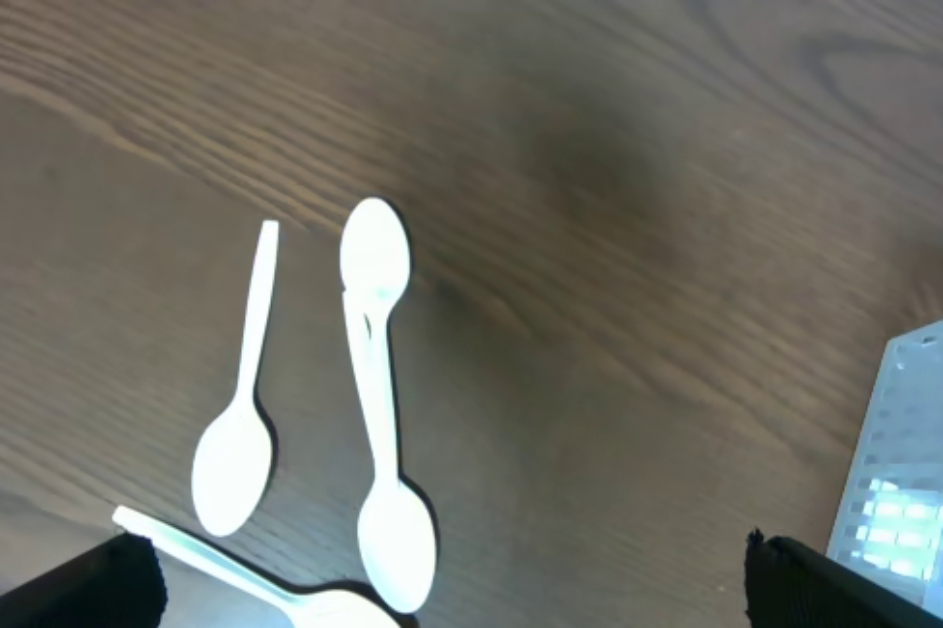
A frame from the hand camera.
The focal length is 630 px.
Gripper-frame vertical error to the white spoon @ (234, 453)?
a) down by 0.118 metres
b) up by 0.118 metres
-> a) down by 0.118 metres
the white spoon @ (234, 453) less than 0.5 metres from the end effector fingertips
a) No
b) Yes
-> b) Yes
